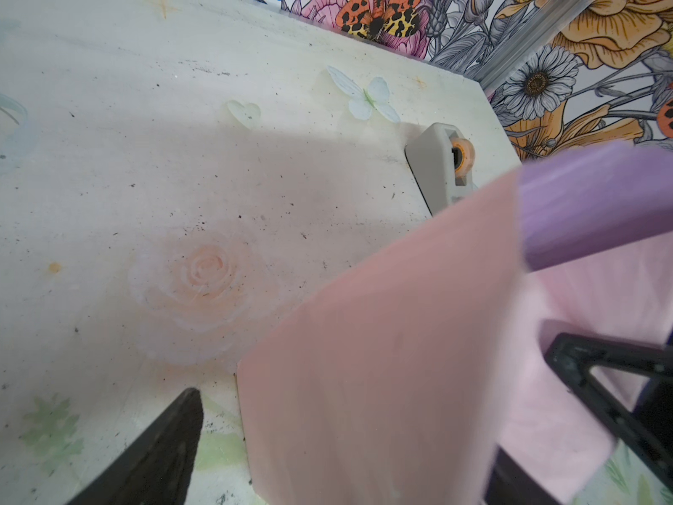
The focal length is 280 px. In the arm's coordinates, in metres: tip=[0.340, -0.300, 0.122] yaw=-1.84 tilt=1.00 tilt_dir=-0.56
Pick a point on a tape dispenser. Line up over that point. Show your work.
Tape dispenser: pixel (440, 166)
Going straight down, the gripper lands at: (244, 404)
Error right in the picture ≈ 0.201 m
Error up in the picture ≈ 0.229 m
Picture right, in the arm's axes = (cos(yaw), sin(yaw)) = (cos(-1.84), sin(-1.84)) = (-0.266, -0.964)
Picture up, in the arm's axes = (-sin(yaw), cos(yaw)) = (0.964, -0.266)
Move = error right * picture right + error up * picture up = 0.201 * (-0.266, -0.964) + 0.229 * (0.964, -0.266) = (0.167, -0.255) m
Target = tip + move = (0.340, -0.300) + (0.167, -0.255) = (0.507, -0.555) m
Distance to move = sqrt(0.167^2 + (-0.255)^2) = 0.305 m
Lined up to begin with (within 0.02 m)? 0.305 >= 0.02, so no
